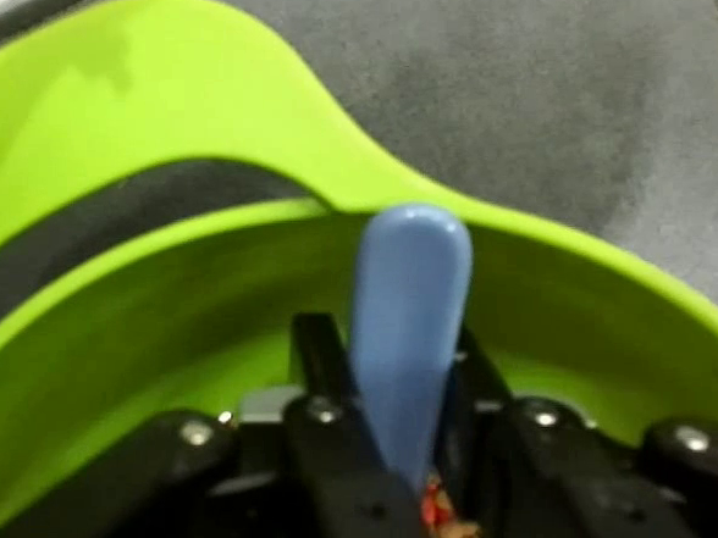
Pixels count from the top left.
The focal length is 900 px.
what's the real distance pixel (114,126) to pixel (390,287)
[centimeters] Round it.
approx. 5cm
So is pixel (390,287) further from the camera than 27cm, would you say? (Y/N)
N
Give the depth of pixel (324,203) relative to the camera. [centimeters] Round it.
approx. 14cm
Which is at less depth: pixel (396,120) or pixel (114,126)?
pixel (114,126)
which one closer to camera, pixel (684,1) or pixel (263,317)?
pixel (263,317)
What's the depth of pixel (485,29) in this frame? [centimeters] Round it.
approx. 23cm
